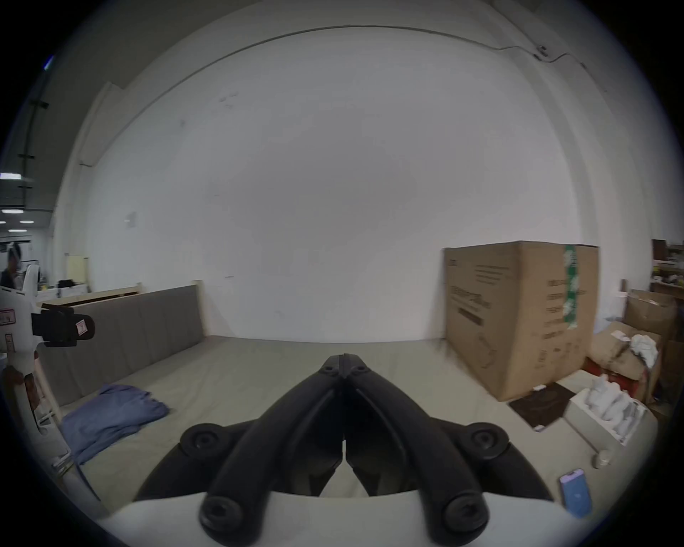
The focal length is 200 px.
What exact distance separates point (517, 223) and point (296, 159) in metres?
1.391

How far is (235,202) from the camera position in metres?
1.103

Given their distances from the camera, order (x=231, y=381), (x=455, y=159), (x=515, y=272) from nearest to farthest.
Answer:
(x=515, y=272) < (x=231, y=381) < (x=455, y=159)

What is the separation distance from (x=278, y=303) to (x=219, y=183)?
0.896 m

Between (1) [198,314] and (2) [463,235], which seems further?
(1) [198,314]

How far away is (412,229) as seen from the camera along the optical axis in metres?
1.007

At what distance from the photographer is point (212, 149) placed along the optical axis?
1.096 metres

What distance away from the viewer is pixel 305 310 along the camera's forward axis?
110.1 centimetres

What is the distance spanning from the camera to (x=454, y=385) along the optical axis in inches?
22.76

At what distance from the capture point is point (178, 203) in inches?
45.67

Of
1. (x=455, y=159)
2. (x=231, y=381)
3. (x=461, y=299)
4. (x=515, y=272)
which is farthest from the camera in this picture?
(x=455, y=159)

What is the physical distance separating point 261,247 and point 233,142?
804mm

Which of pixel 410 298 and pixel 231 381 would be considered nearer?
pixel 231 381

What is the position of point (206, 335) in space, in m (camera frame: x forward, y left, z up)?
(1.152, 0.935, -0.425)

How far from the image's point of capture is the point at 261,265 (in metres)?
1.112

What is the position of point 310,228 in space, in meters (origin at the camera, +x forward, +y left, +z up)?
(1.064, 0.167, 0.243)

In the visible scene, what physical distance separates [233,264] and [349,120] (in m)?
1.131

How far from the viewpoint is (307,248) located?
107.4 centimetres

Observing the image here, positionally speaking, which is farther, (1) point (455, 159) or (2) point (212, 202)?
(2) point (212, 202)

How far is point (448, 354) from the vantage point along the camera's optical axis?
80.6 centimetres

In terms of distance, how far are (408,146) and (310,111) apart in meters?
0.658

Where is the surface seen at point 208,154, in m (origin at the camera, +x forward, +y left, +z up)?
(1.102, 0.980, 0.879)

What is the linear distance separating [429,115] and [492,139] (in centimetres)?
45.4
